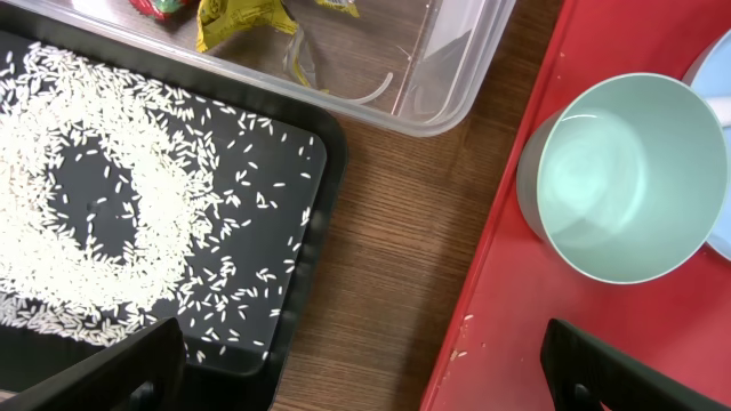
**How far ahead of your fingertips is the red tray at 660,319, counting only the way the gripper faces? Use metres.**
Approximately 0.139 metres.

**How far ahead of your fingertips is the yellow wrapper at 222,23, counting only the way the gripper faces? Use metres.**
Approximately 0.128 metres.

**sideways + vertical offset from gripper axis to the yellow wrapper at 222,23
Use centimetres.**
It's 6.9 centimetres left and 7.4 centimetres up in the gripper's frame.

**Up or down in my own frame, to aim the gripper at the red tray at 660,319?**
In gripper coordinates, pointing straight at the red tray at 660,319 requires the gripper to move down.

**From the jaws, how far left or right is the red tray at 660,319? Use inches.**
8.7 inches right.

